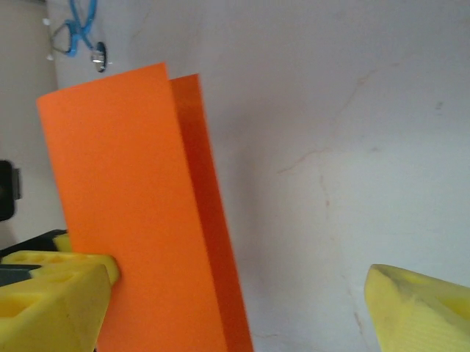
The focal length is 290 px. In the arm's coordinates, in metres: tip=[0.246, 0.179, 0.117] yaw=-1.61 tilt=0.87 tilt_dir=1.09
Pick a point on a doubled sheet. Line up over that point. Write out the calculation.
Doubled sheet: pixel (125, 220)
Spot straight below the gripper: (373, 218)
Gap right in the image ≈ -0.083 m
Gap up in the image ≈ 0.002 m
Image right, in the arm's axes = (cos(yaw), sin(yaw)) = (cos(-1.61), sin(-1.61)) = (-0.039, -0.999)
Image up, in the arm's axes = (-sin(yaw), cos(yaw)) = (0.999, -0.039)
Move = gap right × image right + gap up × image up = -0.083 × (-0.039, -0.999) + 0.002 × (0.999, -0.039) = (0.005, 0.083) m
Goal = tip + move = (0.246, 0.179) + (0.005, 0.083) = (0.251, 0.262) m
Distance to move = √(0.005² + 0.083²) = 0.083 m
Lined up to begin with (within 0.02 m)? 0.083 ≥ 0.02, so no
